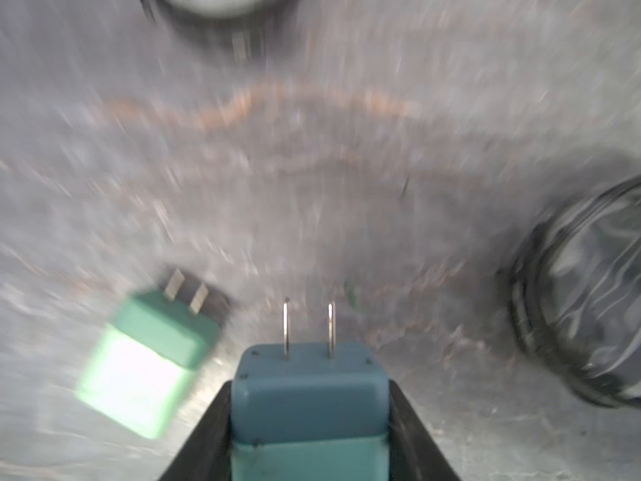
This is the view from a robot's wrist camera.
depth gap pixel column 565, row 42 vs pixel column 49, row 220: 3.5 centimeters.
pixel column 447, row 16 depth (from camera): 17.5 centimeters.
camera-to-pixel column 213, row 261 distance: 15.4 centimeters.
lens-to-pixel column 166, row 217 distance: 15.3 centimeters.
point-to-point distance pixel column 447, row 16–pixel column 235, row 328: 20.2 centimeters.
